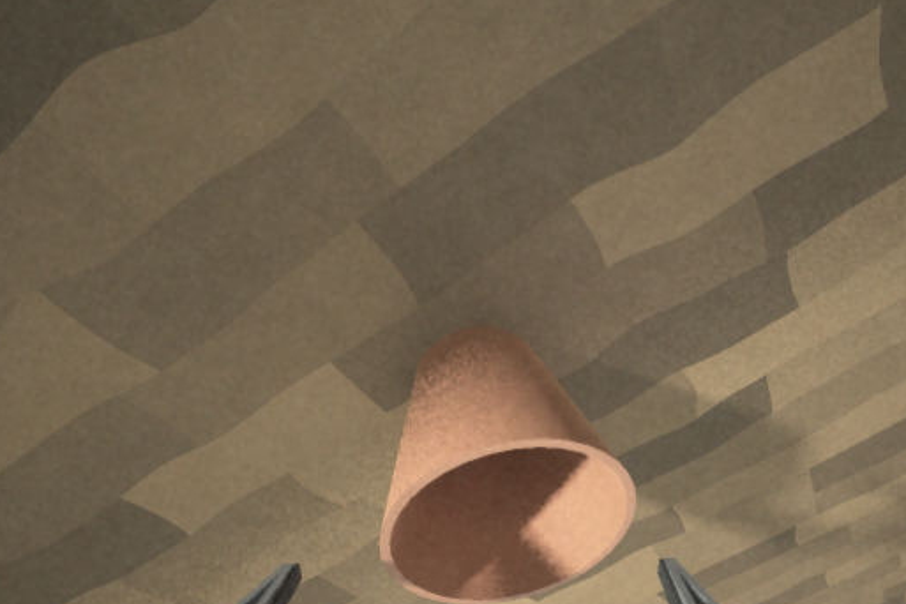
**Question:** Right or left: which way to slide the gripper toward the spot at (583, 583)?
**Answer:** right

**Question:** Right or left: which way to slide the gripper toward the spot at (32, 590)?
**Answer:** left

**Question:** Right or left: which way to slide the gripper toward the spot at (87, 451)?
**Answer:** left

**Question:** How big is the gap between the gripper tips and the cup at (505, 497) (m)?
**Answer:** 0.068

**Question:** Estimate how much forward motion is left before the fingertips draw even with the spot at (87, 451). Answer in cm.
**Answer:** 6.8

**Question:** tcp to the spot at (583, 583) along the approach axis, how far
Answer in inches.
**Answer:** 6.4

